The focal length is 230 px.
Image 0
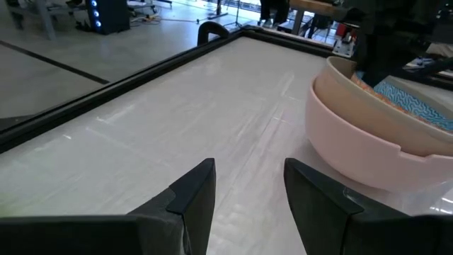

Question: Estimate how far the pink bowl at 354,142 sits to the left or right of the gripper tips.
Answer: right: 4.2 inches

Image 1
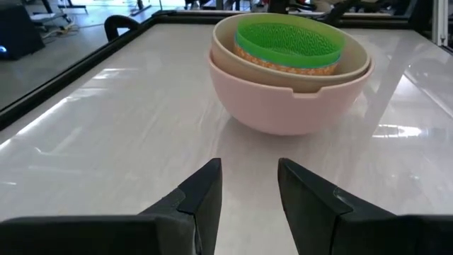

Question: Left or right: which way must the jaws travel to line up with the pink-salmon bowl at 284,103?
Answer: right

